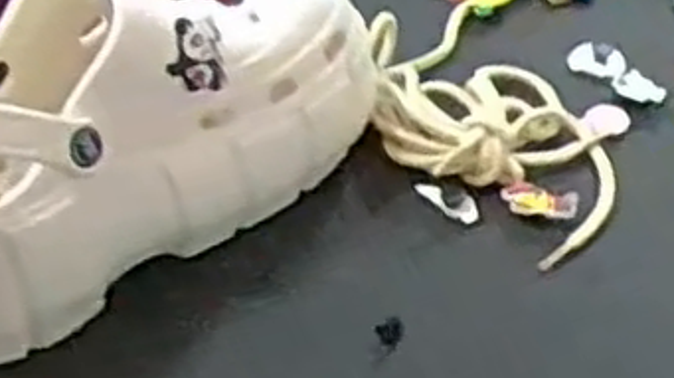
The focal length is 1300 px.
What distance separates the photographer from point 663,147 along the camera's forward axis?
658 mm

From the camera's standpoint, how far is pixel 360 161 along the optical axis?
0.624 meters

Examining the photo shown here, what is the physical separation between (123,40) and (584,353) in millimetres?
233

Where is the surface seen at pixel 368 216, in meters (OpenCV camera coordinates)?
(0.015, 0.013, 0.619)

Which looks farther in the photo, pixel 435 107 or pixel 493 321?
pixel 435 107

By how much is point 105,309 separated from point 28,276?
1.88 inches

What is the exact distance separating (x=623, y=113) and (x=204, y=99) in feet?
0.765

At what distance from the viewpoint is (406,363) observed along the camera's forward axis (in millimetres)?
557

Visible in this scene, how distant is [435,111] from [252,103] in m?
0.108

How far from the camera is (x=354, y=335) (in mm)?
565

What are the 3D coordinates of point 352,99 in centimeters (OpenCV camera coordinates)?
(0.8, -4.2, 61.9)

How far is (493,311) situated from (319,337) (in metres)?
0.077

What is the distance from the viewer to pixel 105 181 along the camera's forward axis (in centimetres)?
53.8

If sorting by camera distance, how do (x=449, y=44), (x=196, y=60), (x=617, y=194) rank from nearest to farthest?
(x=196, y=60) < (x=617, y=194) < (x=449, y=44)

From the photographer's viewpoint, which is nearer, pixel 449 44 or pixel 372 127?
pixel 372 127

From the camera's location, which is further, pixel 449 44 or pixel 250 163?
pixel 449 44

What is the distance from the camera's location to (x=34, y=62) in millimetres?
613

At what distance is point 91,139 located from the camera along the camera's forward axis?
516 millimetres

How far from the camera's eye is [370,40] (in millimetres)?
659

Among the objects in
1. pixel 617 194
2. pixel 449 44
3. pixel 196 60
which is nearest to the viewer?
pixel 196 60

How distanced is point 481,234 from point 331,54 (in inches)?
4.29

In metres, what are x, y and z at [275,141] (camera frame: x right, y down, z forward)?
(-0.028, -0.021, 0.588)

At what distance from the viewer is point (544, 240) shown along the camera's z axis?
599mm
